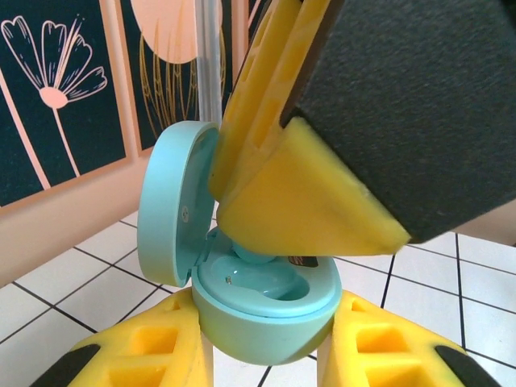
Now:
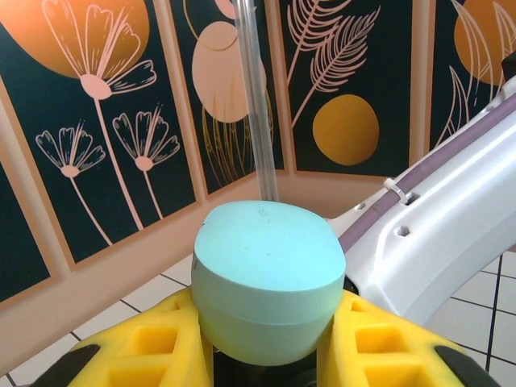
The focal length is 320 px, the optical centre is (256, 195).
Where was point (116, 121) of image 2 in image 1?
[7, 25]
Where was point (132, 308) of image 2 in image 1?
[30, 294]
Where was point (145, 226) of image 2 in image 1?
[53, 185]
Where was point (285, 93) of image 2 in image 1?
[244, 37]
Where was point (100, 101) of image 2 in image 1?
out of view
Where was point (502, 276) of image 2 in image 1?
[461, 260]
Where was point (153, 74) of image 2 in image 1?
out of view
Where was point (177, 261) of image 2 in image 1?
[97, 232]
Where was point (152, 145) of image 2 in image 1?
[67, 74]
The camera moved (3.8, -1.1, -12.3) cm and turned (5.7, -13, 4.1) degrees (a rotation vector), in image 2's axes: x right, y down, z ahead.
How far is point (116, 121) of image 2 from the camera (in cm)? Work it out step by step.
In image 1: (7, 25)
Lens distortion: small
With the camera's turn undone = (7, 25) rotated by (-5.7, 13, -4.1) degrees = (106, 95)
Shift in y = 95 - 121 = -26 px
Pixels from centre = 95 - 195 = -100 px
Depth = (focal length * move down - pixels from centre * move ahead) / shift = (320 * (-1.1) - (-100) * (-12.3)) / (-26) = (-352 - 1230) / (-26) = -1582 / (-26) = 60.8 cm
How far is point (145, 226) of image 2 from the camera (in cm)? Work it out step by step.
In image 1: (53, 185)
Lens distortion: small
With the camera's turn undone = (53, 185) rotated by (-5.7, 13, -4.1) degrees = (144, 227)
Shift in x = 144 - 145 = -1 px, too small to triangulate
Depth ≈ 69.6 cm
